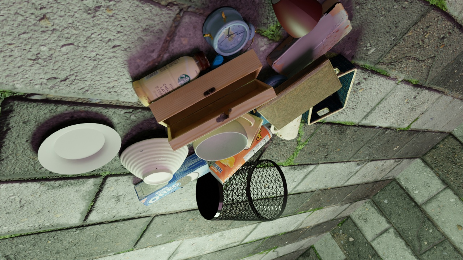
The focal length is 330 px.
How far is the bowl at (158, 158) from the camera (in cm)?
86.1
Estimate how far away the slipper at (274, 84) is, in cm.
91.2
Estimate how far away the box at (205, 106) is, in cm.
74.5
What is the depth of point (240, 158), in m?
0.97
